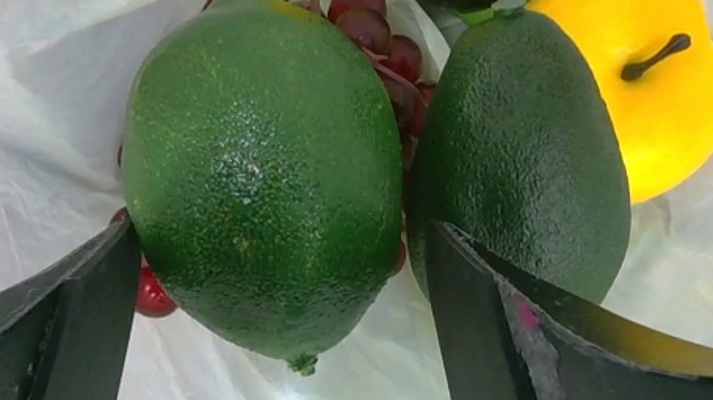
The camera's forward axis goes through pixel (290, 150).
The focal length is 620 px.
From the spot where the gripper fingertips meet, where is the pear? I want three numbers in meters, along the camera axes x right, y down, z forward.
(0.112, -0.032, 0.025)
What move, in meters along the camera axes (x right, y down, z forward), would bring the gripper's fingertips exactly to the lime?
(-0.003, -0.024, -0.022)
